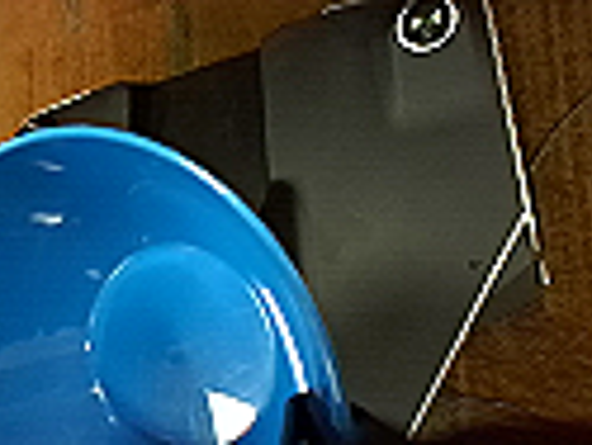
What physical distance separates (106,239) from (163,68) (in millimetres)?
805

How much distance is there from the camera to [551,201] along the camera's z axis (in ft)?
2.17

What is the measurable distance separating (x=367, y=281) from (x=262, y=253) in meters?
0.28

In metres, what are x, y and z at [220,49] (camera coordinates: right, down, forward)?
(-0.150, -0.343, 0.836)

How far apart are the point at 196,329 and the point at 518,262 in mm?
300

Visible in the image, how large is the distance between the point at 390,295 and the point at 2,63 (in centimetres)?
115.4

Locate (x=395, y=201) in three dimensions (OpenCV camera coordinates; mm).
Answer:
(93, -20, 416)

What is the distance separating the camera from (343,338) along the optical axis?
39.2 cm

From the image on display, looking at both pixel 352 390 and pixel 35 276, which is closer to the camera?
pixel 35 276

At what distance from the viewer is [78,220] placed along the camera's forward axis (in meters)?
0.16

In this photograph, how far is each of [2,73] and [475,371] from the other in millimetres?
1242

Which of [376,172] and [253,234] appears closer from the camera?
[253,234]

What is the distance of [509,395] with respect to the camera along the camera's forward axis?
67.3cm

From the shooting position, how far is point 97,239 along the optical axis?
16.9 centimetres

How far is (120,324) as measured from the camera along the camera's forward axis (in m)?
0.18

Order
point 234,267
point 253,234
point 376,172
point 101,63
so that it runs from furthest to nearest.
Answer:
point 101,63 > point 376,172 > point 234,267 > point 253,234

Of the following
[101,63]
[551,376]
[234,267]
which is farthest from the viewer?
[101,63]

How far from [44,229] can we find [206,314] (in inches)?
2.78

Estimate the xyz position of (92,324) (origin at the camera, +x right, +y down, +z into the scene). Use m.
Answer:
(-0.090, 0.045, 0.182)

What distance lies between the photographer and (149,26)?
0.89m

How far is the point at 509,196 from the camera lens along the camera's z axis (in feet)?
1.23

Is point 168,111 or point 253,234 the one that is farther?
point 168,111

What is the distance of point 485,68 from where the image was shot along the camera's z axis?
16.00 inches
